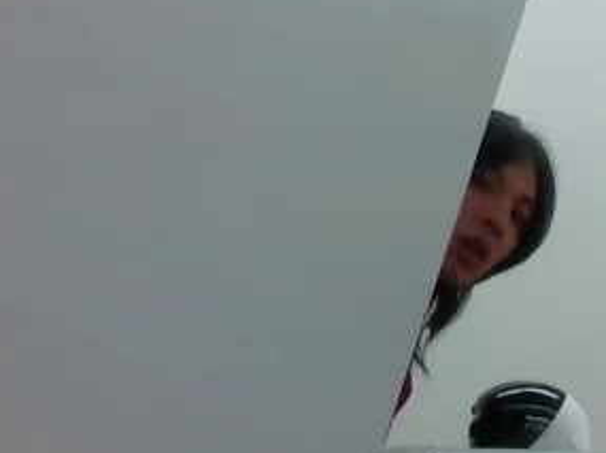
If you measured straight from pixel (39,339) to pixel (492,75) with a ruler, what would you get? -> ~32.9 centimeters
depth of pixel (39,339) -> ~76.5 centimeters
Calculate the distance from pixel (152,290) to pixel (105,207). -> ~5.9 centimeters
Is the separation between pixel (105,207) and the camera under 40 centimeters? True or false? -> false
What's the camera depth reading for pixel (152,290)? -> ~77.9 centimeters
